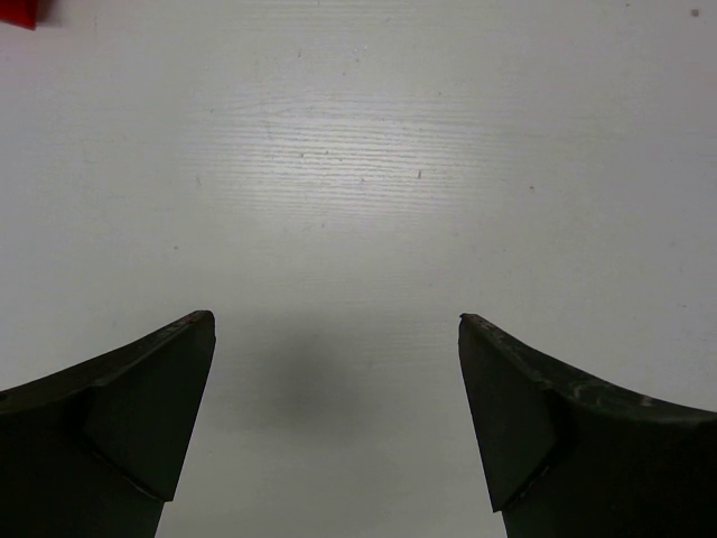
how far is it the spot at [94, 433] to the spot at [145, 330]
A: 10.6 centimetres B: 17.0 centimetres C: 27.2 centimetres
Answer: C: 27.2 centimetres
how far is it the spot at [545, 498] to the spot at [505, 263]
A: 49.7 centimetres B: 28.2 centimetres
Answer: B: 28.2 centimetres
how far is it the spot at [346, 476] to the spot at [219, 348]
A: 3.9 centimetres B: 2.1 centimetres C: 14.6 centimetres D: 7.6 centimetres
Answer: C: 14.6 centimetres
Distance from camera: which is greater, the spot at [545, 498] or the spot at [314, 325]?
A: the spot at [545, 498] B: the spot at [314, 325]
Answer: B: the spot at [314, 325]
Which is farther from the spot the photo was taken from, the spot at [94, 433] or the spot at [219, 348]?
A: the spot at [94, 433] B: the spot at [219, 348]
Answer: B: the spot at [219, 348]
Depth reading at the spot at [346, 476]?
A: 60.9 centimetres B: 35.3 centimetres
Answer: B: 35.3 centimetres
